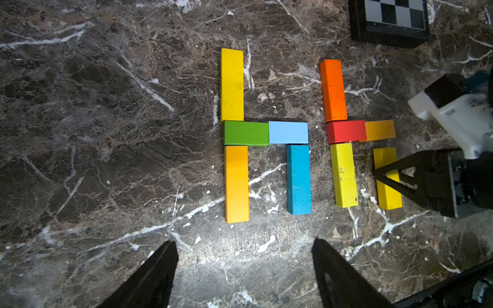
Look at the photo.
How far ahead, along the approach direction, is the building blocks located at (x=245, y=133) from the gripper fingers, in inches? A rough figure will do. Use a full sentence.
In the gripper's forward direction, the gap from the tips to the building blocks located at (x=245, y=133) measures 6 in.
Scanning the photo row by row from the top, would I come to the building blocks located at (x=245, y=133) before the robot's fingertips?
Yes.
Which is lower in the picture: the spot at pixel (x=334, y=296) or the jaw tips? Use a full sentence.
In the picture, the spot at pixel (x=334, y=296) appears lower than the jaw tips.
